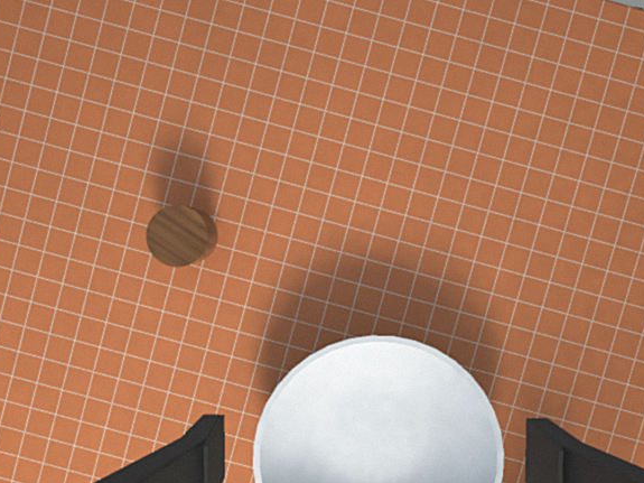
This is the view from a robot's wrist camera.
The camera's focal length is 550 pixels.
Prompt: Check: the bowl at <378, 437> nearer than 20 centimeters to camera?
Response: Nope.

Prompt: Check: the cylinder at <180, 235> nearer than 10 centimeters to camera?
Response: Nope.

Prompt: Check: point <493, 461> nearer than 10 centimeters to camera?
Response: Nope.

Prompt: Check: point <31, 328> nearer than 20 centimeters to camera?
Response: Nope.

